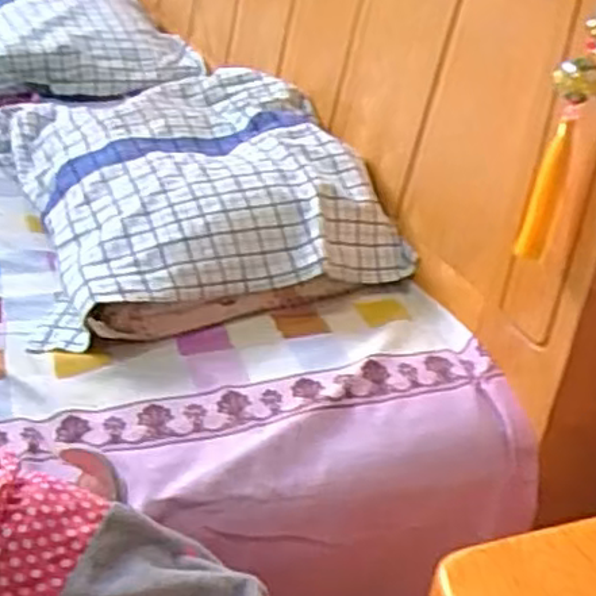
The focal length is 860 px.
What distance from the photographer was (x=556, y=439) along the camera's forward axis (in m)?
0.780

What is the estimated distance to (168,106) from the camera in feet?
3.675

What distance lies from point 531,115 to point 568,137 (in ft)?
0.327

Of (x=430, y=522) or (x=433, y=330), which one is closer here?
(x=430, y=522)

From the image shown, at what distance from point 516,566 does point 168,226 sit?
47.3cm

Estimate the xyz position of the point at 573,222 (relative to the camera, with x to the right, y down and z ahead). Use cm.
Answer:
(22.1, -6.1, 69.0)

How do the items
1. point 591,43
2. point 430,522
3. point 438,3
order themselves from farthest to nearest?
point 438,3 → point 430,522 → point 591,43

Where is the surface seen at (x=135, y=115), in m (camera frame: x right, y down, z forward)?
(-0.203, -0.228, 1.079)

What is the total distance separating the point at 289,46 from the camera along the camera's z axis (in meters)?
1.507

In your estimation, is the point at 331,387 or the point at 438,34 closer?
the point at 331,387

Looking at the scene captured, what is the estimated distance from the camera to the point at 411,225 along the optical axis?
95.3cm

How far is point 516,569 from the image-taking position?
1.845ft

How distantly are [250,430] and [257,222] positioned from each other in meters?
0.240

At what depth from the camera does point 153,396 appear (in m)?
0.766

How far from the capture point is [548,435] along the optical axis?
0.778 metres

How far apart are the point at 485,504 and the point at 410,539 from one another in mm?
73

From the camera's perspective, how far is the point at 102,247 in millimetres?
854

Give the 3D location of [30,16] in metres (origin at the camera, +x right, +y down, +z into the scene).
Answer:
(-0.470, -0.494, 1.511)

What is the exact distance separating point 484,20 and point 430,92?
0.113 meters

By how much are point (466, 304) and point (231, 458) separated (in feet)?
0.993

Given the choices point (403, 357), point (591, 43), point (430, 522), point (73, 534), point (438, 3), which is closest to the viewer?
point (73, 534)

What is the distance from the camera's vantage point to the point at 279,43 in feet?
5.025

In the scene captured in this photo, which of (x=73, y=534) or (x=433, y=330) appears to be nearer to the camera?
(x=73, y=534)
